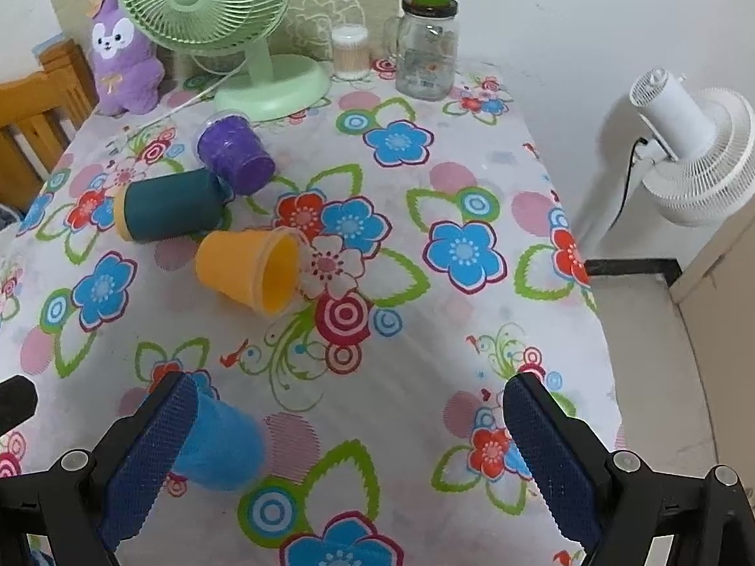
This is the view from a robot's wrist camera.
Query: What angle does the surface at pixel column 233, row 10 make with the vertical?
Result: 16 deg
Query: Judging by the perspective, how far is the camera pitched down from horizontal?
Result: 58 deg
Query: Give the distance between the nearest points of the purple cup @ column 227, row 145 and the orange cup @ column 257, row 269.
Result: 0.08 m
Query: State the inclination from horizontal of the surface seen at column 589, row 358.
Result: 0 deg
